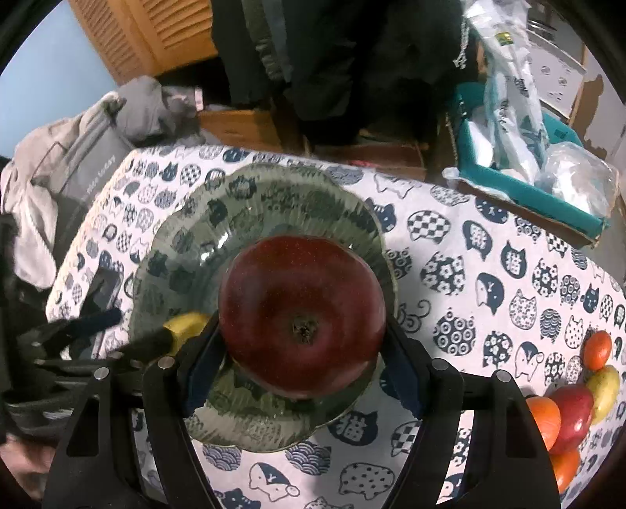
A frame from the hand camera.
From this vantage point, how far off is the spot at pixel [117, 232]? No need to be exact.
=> 0.31 m
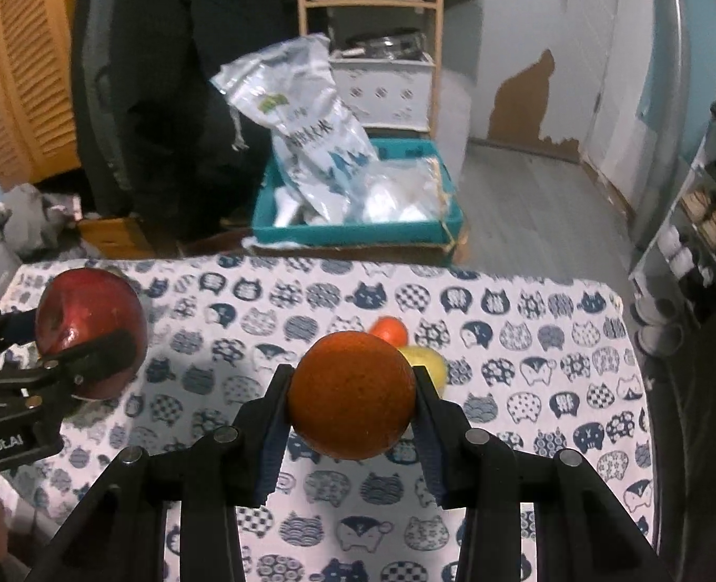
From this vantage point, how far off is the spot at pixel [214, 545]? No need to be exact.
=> 0.04 m
